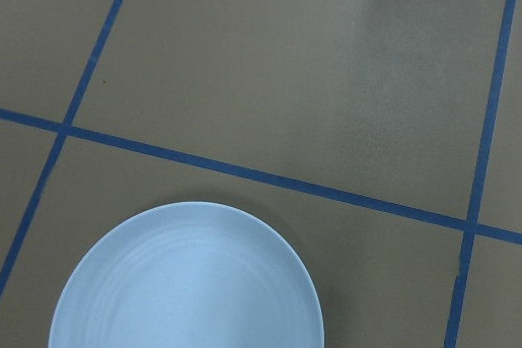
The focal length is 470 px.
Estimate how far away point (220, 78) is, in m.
0.474
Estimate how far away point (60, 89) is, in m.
0.477
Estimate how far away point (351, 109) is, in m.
0.462
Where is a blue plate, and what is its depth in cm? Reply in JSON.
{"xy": [188, 308], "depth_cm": 41.4}
